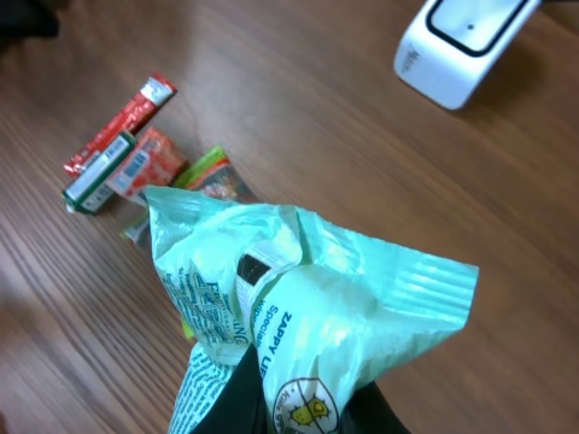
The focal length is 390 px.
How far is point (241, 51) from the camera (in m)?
0.466
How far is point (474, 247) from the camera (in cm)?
39.4
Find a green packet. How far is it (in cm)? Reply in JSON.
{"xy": [337, 329], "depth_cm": 7.3}
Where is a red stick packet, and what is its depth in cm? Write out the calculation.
Position in the image: (157, 91)
Edges: (73, 176), (167, 81)
Apparent span = sqrt((167 - 73)^2 + (176 - 81)^2) = 134 px
True span ≈ 15.2 cm
Depth = focal length * true span / apparent span = 390 * 15.2 / 134 = 44.2 cm
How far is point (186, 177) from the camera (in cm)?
43.3
